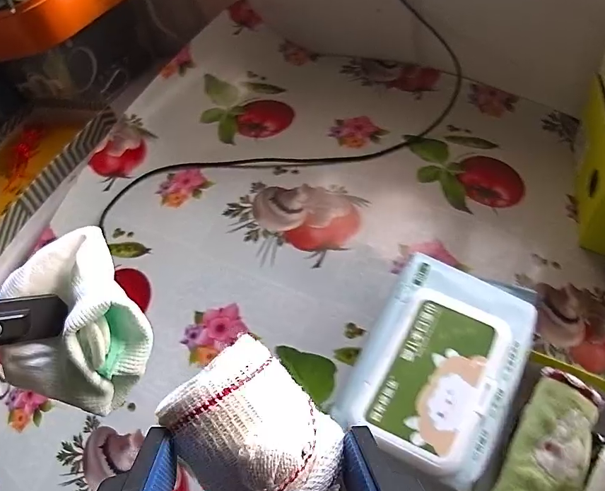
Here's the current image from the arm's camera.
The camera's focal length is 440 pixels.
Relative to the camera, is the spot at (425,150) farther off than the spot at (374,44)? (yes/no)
No
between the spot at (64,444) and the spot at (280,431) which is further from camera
The farther one is the spot at (64,444).
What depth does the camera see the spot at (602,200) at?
Roughly 28.2 cm.
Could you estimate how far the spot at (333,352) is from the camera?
Maybe 29.7 cm.
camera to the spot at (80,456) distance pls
27.1 cm from the camera.
